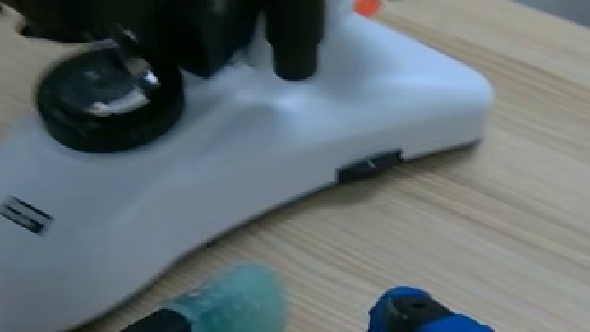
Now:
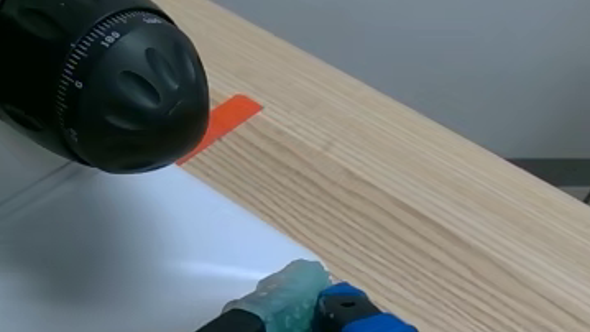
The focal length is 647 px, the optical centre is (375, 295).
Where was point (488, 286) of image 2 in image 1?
[584, 102]
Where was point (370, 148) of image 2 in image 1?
[472, 23]
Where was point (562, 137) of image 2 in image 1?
hidden
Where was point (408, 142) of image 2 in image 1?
[498, 16]
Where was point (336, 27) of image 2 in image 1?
out of view
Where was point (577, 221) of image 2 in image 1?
out of view
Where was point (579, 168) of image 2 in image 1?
hidden
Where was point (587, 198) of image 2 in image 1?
out of view
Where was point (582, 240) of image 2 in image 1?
out of view
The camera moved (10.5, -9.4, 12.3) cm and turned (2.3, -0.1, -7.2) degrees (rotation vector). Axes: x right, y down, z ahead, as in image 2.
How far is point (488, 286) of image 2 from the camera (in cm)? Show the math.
Match in image 1: (584, 102)
Lens distortion: small
Without the rotation = (584, 102) rotated by (-2.3, 0.1, 7.2) degrees = (604, 157)
Shift in y = 157 − 286 = -129 px
Pixels from centre = 157 − 295 = -138 px
Depth = (focal length × move down − pixels from centre × move ahead) ÷ shift = (647 × (-9.4) − (-138) × 12.3) ÷ (-129) = (-6081.8 − (-1697.4)) ÷ (-129) = -4384.4 ÷ (-129) = 34.0 cm
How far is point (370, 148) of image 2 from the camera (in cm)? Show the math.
Match in image 1: (472, 23)
Lens distortion: small
Without the rotation = (472, 23) rotated by (-2.3, 0.1, 7.2) degrees = (503, 67)
Shift in x = 503 − 370 = 133 px
Pixels from centre = 503 − 375 = 128 px
Depth = (focal length × move right − pixels from centre × move ahead) ÷ shift = (647 × 10.5 − 128 × 12.3) ÷ 133 = (6793.5 − 1574.4) ÷ 133 = 5219.1 ÷ 133 = 39.2 cm
